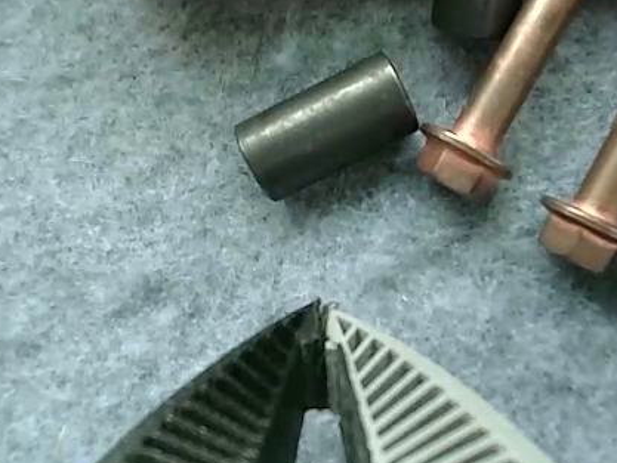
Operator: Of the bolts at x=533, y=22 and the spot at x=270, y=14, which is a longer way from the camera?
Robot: The spot at x=270, y=14.
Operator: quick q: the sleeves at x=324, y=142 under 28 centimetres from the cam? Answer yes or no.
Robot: Yes.
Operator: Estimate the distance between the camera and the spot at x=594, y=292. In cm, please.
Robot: 13.1 centimetres.
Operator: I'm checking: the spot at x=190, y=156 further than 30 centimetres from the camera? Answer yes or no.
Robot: No.
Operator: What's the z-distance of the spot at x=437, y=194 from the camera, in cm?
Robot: 13.9 centimetres.
